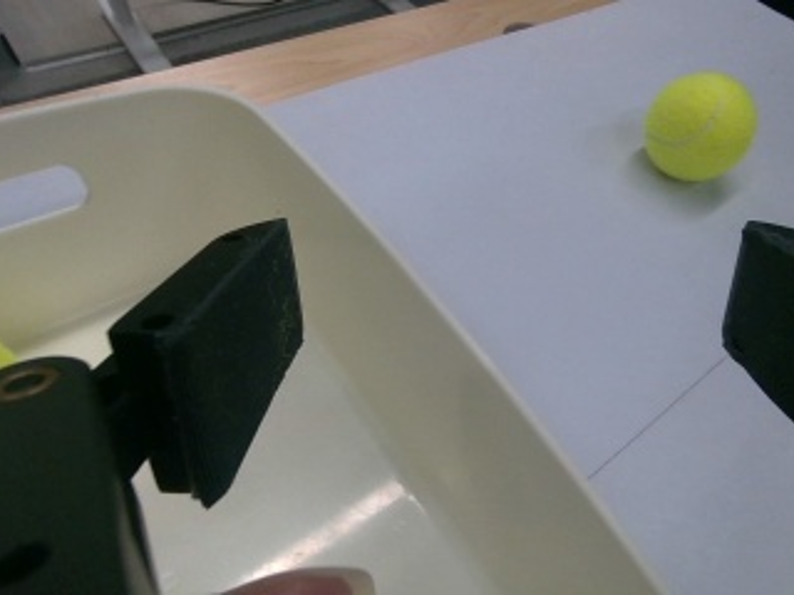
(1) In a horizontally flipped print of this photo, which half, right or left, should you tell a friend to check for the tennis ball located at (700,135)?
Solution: left
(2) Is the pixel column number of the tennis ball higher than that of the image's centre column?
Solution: yes
